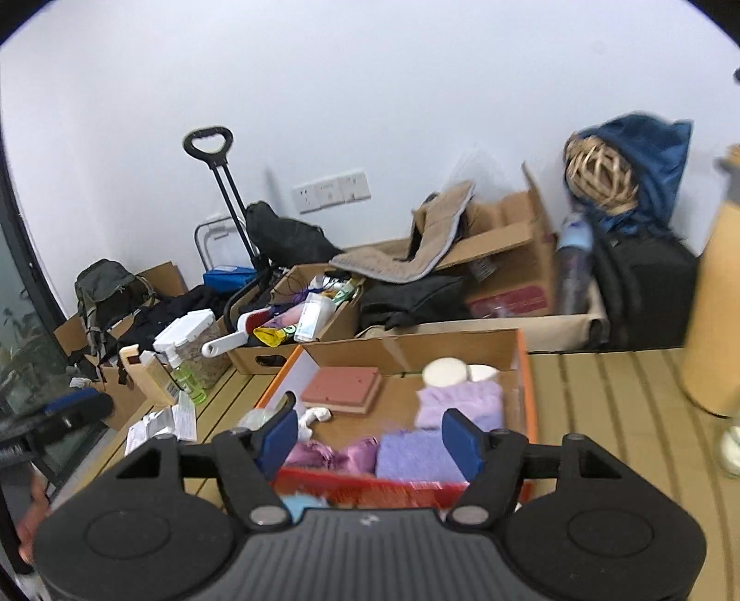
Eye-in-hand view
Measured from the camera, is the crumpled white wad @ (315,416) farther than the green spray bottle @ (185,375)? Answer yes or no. No.
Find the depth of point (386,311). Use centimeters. 58.8
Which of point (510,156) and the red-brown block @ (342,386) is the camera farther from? point (510,156)
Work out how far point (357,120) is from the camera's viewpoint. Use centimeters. 84.5
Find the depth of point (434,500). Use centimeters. 28.1
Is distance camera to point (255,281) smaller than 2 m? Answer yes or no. Yes.
